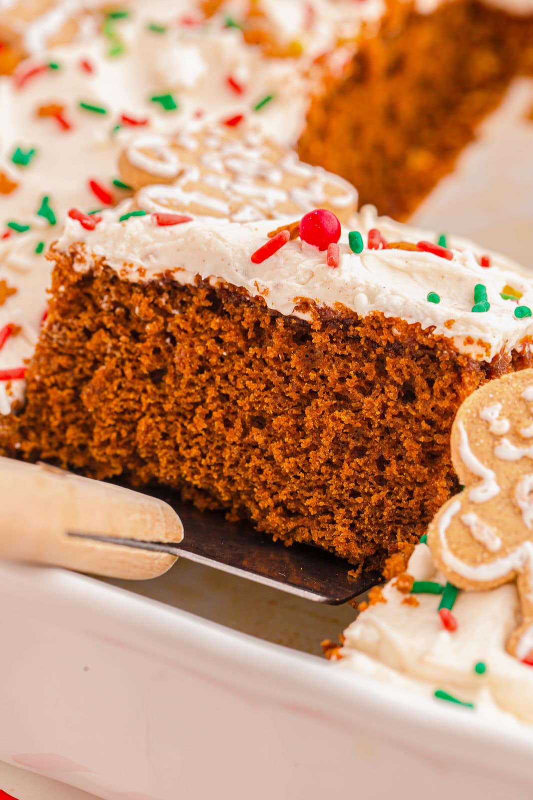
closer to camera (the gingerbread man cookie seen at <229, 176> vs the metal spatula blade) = The metal spatula blade
